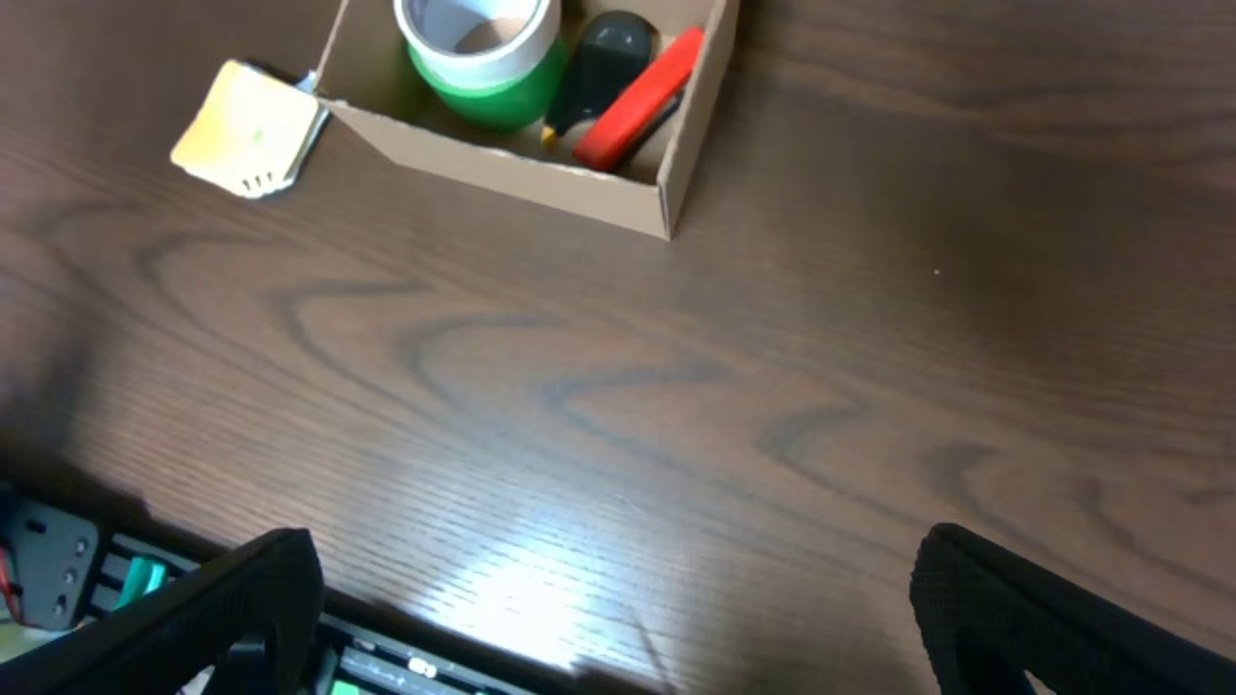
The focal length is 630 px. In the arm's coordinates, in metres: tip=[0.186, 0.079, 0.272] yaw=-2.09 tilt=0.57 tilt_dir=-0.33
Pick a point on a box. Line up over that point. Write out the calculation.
Box: at (375, 93)
Spot straight below the gripper: (671, 464)
Gap right in the image: about -0.169 m
Gap up in the image: about 0.213 m
Image right, in the arm's axes = (cos(yaw), sin(yaw)) = (cos(-2.09), sin(-2.09)) = (-0.496, -0.868)
Image up, in the arm's axes = (-sin(yaw), cos(yaw)) = (0.868, -0.496)
Move = gap right * image right + gap up * image up = -0.169 * (-0.496, -0.868) + 0.213 * (0.868, -0.496) = (0.269, 0.041) m
Goal = tip + move = (0.186, 0.079) + (0.269, 0.041) = (0.455, 0.120) m
Length of the move = sqrt(0.269^2 + 0.041^2) = 0.272 m
Lined up before the move (within 0.02 m)? 0.272 >= 0.02, so no
